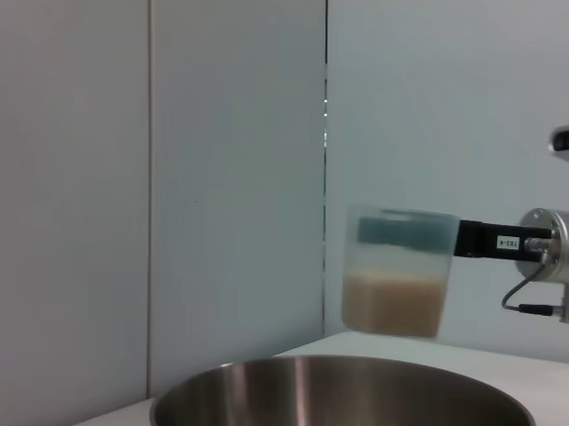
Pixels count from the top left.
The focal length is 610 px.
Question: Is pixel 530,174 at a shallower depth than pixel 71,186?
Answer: No.

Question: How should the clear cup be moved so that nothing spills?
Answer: Keep it upright with a steady, gentle grip and move it slowly.

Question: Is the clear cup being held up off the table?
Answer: Yes, a robot gripper is holding it in the air.

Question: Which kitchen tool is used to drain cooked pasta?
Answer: A colander

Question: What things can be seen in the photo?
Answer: There is a shiny metal bowl or pot, a clear cup with tan contents, part of a robot arm with a black gripper, a white surface and pale wall panels.

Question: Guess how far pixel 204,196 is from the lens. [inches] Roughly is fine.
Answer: 29

